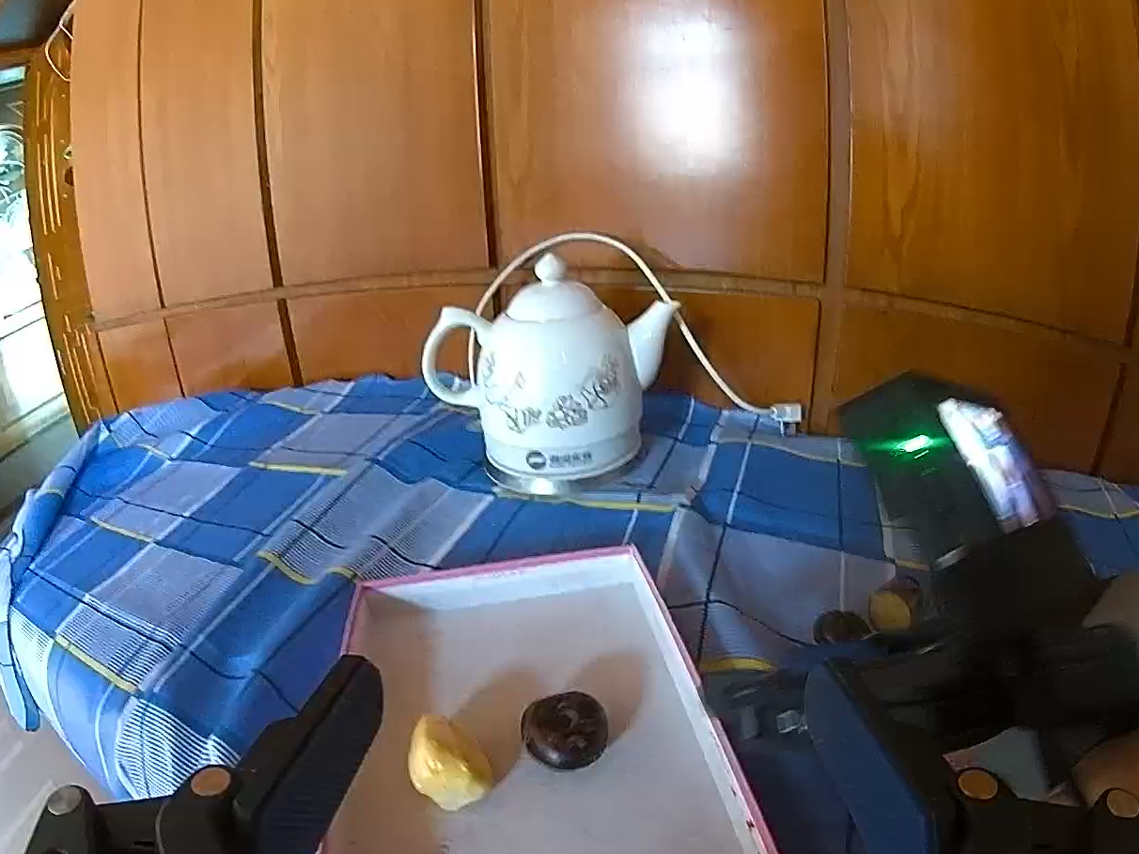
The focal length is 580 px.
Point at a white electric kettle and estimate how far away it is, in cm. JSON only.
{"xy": [562, 375], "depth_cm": 46.8}
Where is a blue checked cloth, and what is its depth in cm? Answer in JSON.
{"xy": [165, 596], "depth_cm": 39.4}
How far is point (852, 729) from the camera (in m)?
0.09
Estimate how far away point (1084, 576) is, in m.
0.12
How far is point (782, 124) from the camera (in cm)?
47.2
